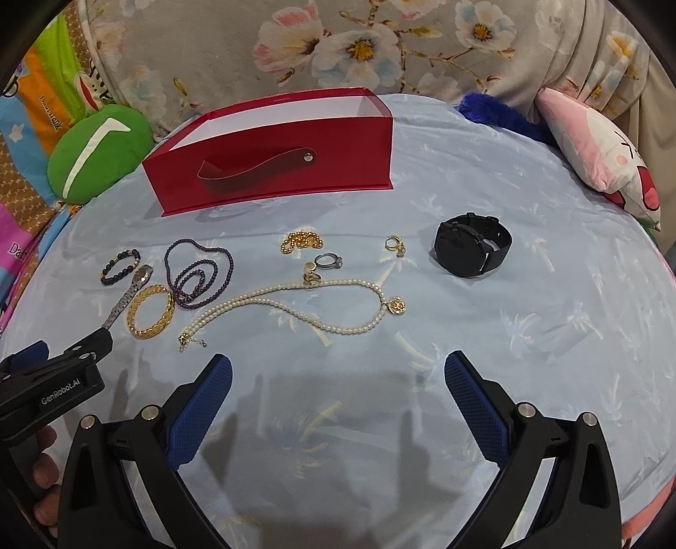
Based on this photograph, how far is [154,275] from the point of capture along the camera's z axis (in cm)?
23.4

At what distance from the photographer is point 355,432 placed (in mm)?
138

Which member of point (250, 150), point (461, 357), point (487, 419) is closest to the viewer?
point (487, 419)

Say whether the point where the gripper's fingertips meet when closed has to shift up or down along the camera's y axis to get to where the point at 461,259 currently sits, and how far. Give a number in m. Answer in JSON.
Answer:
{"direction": "up", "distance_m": 0.056}

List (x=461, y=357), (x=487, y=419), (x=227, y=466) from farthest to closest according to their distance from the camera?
(x=227, y=466)
(x=461, y=357)
(x=487, y=419)

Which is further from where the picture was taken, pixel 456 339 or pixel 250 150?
pixel 250 150

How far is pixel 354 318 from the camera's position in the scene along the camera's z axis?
190 millimetres

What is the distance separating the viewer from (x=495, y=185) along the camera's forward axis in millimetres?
314

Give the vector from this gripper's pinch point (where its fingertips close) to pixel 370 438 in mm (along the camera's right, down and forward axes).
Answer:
(17, 55, 6)

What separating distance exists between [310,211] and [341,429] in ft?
0.722

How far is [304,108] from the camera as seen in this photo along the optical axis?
416 mm

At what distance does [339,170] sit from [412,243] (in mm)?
128

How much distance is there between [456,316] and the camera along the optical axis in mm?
185

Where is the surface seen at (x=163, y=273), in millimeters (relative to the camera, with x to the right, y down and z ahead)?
(-190, -12, 235)

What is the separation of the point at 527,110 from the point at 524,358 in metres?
0.706

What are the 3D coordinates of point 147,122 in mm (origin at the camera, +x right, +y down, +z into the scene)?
(-587, -491, 514)

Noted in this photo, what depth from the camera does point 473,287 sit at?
0.659 feet

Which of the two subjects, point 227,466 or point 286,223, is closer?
point 227,466

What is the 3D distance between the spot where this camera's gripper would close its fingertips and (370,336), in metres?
0.055

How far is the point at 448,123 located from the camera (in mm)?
455

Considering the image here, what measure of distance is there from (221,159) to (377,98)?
240mm

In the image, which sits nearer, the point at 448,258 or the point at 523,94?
the point at 448,258

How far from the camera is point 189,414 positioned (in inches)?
2.71

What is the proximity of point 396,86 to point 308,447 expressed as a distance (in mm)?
746

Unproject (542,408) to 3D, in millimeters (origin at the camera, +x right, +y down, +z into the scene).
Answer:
(145, 89, 128)

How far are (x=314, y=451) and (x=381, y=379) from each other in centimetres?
6.3

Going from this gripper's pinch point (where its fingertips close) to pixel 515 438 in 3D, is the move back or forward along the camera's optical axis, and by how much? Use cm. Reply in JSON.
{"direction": "back", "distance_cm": 7.3}
